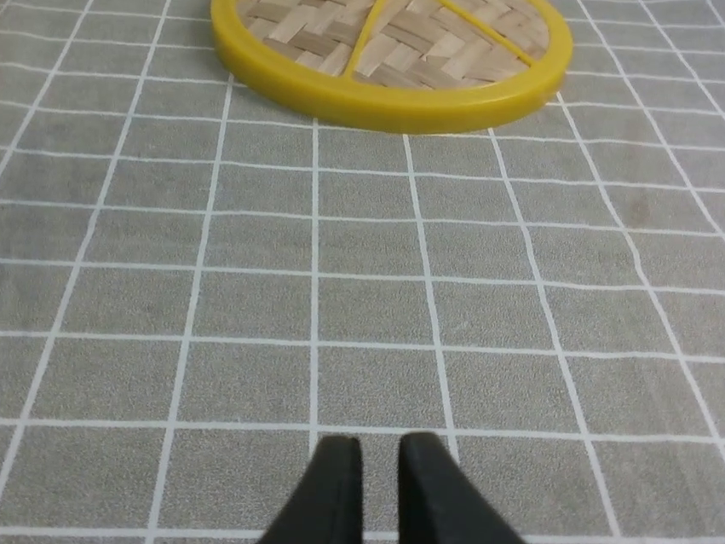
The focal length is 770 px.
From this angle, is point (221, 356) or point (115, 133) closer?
point (221, 356)

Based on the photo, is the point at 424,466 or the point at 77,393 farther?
the point at 77,393

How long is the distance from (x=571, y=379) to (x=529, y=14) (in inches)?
11.52

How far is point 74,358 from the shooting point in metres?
0.282

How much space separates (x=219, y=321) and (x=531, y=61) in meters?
0.266

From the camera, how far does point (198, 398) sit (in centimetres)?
27.4

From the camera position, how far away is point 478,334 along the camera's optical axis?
0.312 m

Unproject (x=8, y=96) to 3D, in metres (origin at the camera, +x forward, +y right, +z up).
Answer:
(0.411, -0.188, 0.093)

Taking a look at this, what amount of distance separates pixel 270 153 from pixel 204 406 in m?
0.167

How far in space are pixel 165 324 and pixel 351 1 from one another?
0.847 feet

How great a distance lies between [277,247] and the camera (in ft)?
1.118

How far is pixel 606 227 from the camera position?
0.376 meters

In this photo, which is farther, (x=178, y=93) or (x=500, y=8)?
(x=500, y=8)

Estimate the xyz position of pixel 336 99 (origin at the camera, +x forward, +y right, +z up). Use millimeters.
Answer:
(418, -14, 93)

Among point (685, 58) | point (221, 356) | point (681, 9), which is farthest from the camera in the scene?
point (681, 9)

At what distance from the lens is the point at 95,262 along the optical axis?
32.3 centimetres

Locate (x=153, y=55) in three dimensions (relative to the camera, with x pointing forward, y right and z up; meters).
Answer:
(0.465, -0.125, 0.129)

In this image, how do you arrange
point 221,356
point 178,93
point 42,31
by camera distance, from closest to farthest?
point 221,356, point 178,93, point 42,31

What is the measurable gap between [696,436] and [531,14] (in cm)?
31.7

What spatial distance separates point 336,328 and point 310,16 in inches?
9.17

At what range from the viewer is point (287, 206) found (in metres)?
0.365

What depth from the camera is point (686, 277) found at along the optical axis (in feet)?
1.157

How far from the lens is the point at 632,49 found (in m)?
0.535
